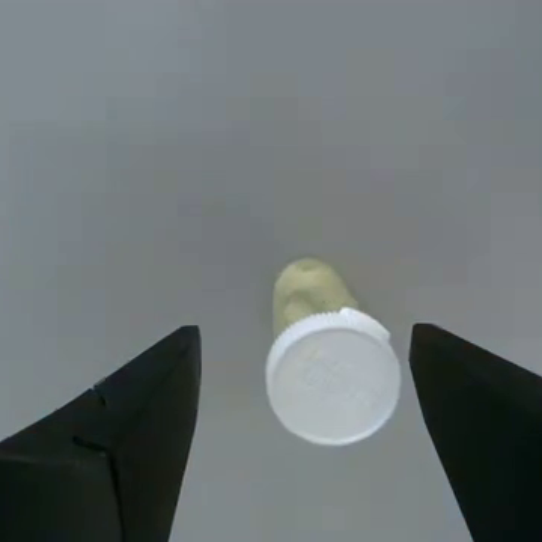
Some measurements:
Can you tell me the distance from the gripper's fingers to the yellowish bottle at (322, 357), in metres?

0.016

